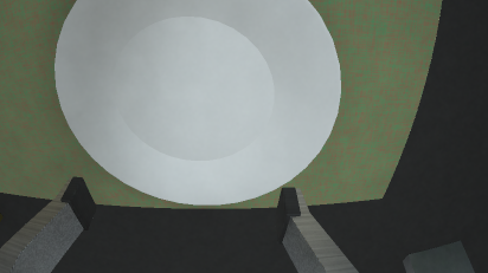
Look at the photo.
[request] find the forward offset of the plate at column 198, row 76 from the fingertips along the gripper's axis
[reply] 0.113 m
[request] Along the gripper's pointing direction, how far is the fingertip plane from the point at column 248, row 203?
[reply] 0.117 m
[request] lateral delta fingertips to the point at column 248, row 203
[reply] right by 0.046 m
